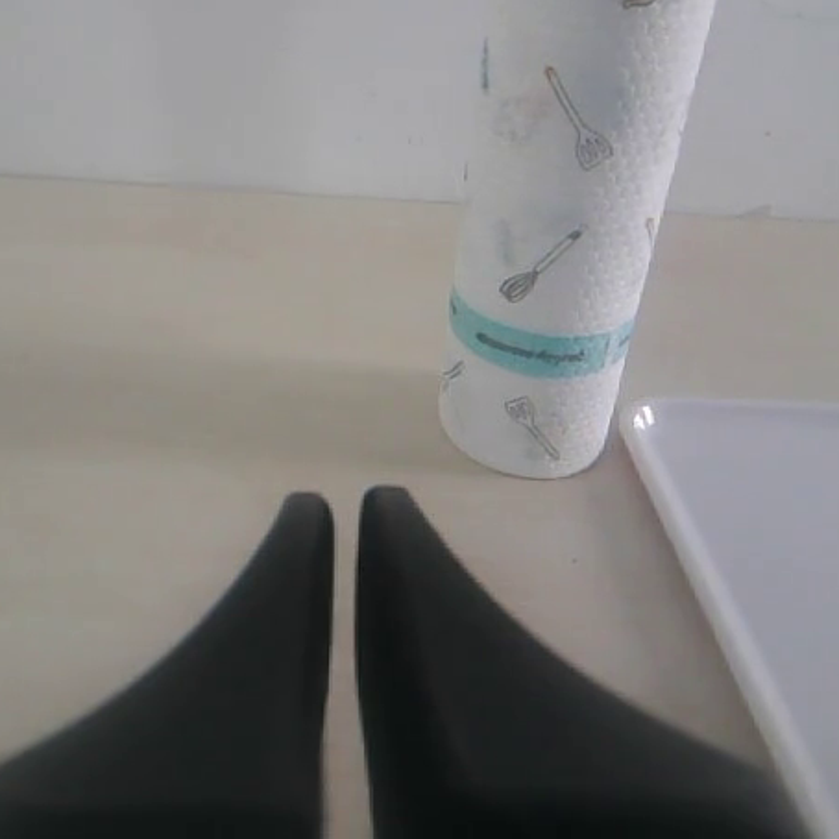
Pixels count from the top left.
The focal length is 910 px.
Operator: Is the tool tip left of the roll at [571, 228]? Write 1 for yes and 0 for no.
Robot: 1
Operator: Project the fingertip-to-roll at [571, 228] vector onto the approach axis: how long is it in centimeters? Digits only.
Robot: 24.5
